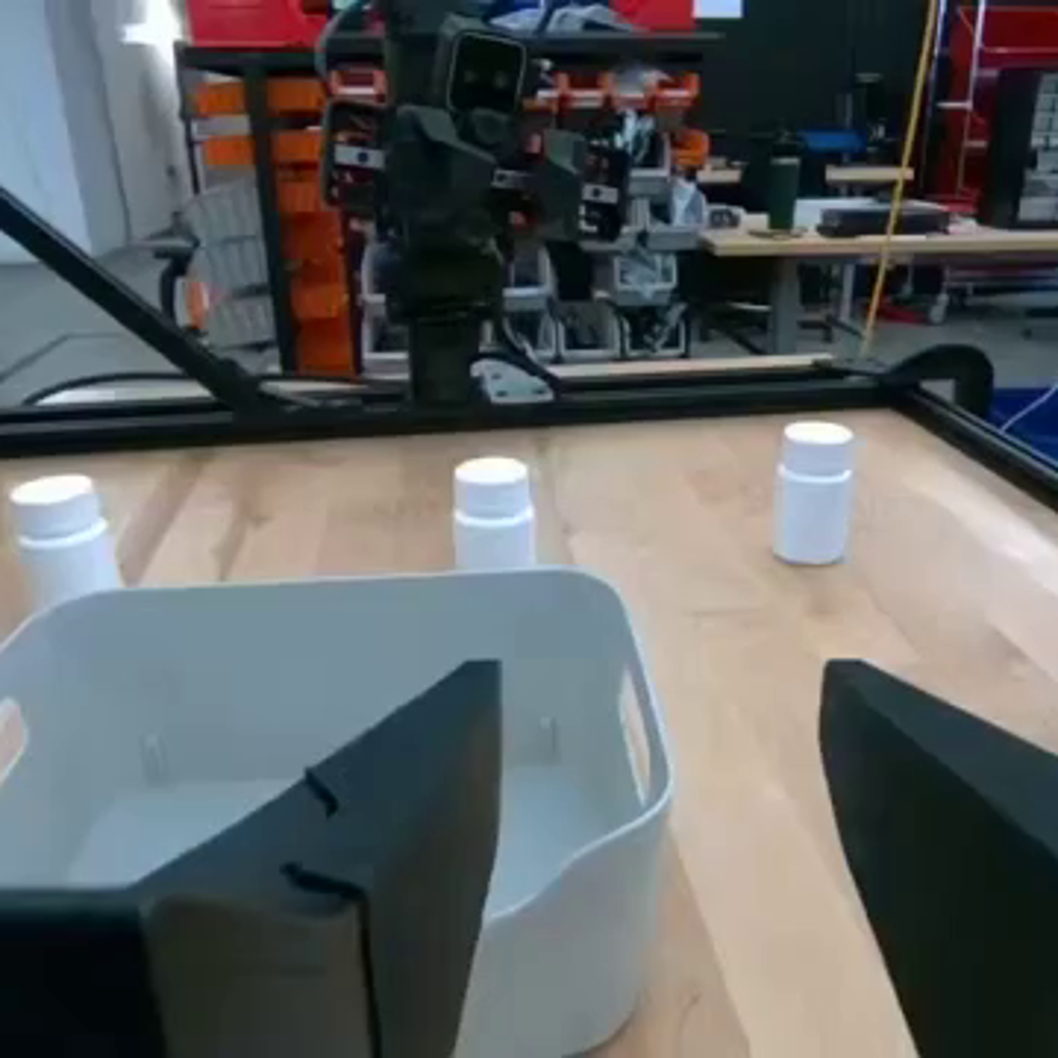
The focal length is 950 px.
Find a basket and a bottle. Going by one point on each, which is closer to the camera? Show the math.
Basket: pixel (186, 692), depth ≈ 33.1 cm
Bottle: pixel (818, 442), depth ≈ 49.5 cm
Compare the depths: 33.1 < 49.5
Closer to the camera: basket
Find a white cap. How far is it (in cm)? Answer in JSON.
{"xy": [54, 501], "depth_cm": 43.4}
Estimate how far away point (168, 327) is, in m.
0.70
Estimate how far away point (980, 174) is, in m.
2.90
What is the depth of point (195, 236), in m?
3.01
